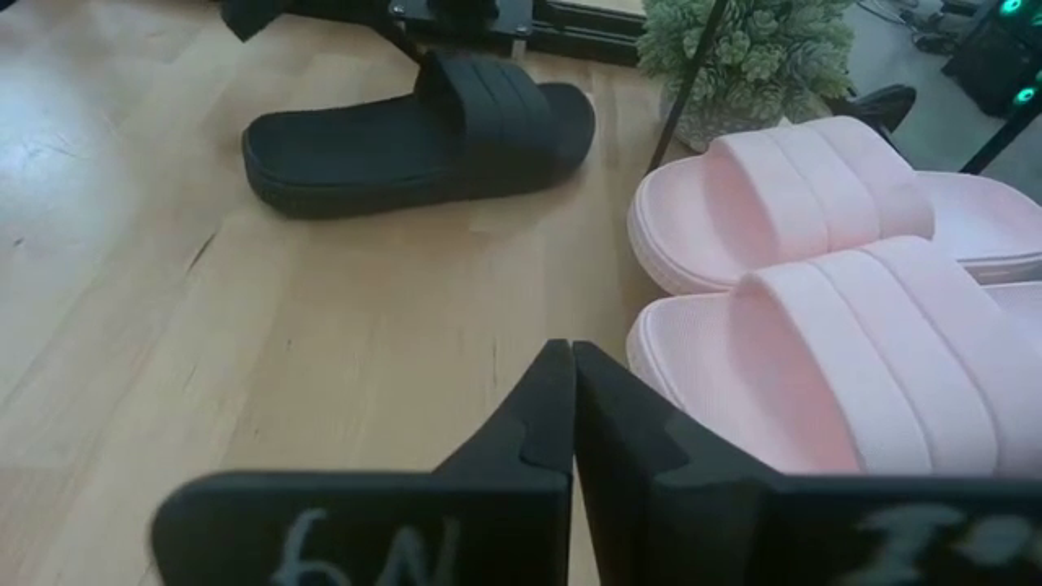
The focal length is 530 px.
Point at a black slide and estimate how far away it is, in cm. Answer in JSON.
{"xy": [482, 137], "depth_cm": 31.8}
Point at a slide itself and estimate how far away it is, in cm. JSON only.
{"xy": [798, 192], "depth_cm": 23.8}
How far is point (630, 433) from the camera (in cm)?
7.0
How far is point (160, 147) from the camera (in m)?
0.341
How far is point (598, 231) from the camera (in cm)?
34.9
